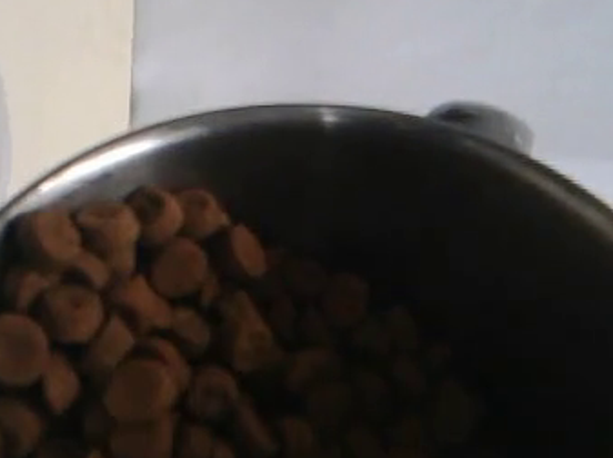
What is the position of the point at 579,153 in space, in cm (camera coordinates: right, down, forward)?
(11.3, -3.1, 37.7)

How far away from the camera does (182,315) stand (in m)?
0.11

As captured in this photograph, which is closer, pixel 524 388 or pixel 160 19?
pixel 524 388

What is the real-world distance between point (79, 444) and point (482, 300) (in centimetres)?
5.2

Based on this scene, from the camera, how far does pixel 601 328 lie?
0.335 feet

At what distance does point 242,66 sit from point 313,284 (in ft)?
1.13

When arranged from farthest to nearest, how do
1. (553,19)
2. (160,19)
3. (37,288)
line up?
1. (160,19)
2. (553,19)
3. (37,288)

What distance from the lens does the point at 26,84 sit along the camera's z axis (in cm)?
40.3

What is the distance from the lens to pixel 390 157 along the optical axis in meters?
0.11

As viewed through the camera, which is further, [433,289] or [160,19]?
[160,19]

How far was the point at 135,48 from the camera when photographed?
0.48m

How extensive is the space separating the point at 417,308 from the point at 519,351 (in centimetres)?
1.5

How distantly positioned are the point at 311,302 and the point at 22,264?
0.04 meters

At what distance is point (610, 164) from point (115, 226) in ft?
1.01

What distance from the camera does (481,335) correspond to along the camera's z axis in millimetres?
116

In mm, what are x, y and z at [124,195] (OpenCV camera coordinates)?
(-22, -4, 109)

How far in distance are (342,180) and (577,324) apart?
1.30 inches

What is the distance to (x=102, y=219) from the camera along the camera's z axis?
10.2cm

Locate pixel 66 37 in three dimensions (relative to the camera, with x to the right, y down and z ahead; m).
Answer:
(-0.115, -0.092, 0.428)

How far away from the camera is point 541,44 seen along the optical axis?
38.5cm

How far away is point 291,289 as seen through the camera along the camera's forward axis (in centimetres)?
11.5

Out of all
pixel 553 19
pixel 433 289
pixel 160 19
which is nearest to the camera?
pixel 433 289
